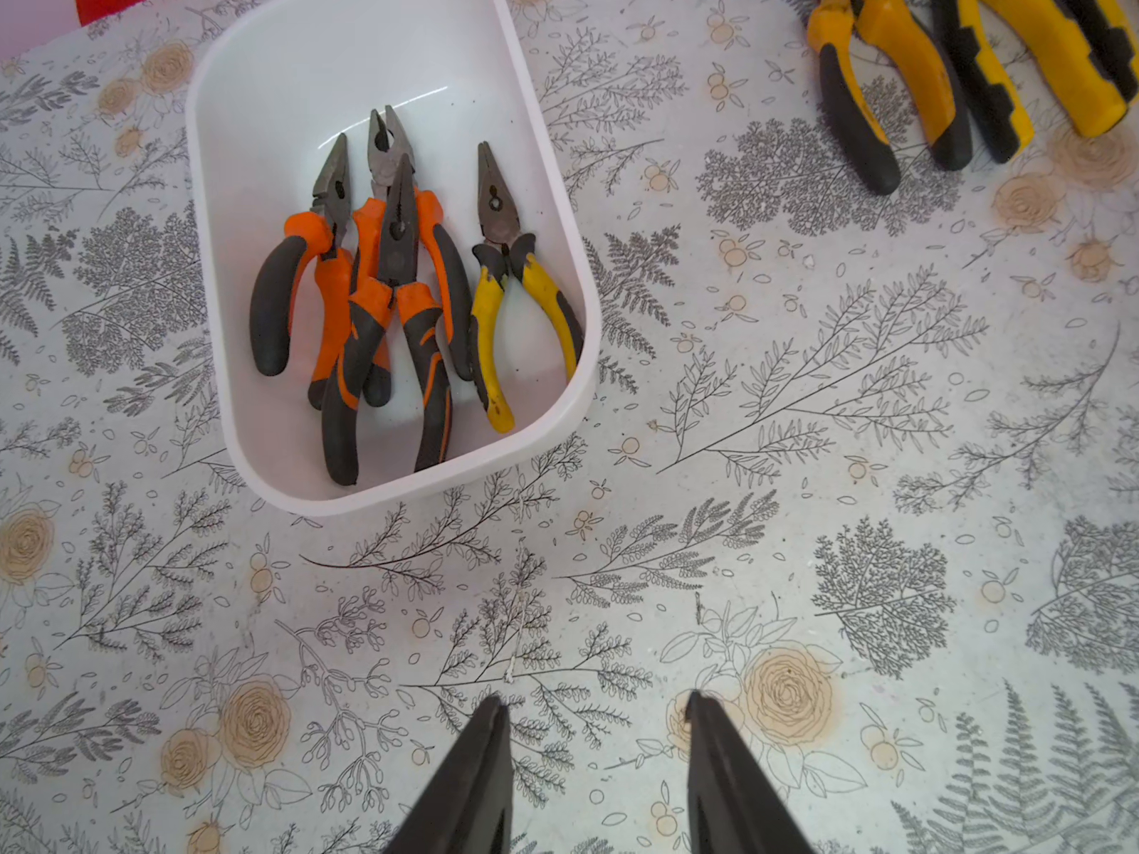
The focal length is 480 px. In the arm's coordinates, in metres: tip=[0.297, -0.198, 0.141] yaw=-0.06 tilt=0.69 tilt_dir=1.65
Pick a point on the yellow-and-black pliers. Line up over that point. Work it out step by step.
Yellow-and-black pliers: at (896, 40)
Going straight down, the gripper lands at: (646, 625)
Error right in the picture ≈ 0.131 m
Error up in the picture ≈ 0.260 m
Picture right, in the arm's axes = (cos(yaw), sin(yaw)) = (cos(-0.06), sin(-0.06)) = (0.998, -0.060)
Picture up, in the arm's axes = (-sin(yaw), cos(yaw)) = (0.060, 0.998)
Move = error right · picture right + error up · picture up = 0.131 · (0.998, -0.060) + 0.260 · (0.060, 0.998) = (0.146, 0.252) m
Goal = tip + move = (0.297, -0.198) + (0.146, 0.252) = (0.443, 0.054) m
Length of the move = √(0.146² + 0.252²) = 0.291 m
Lined up before the move (within 0.02 m)? 0.291 ≥ 0.02, so no
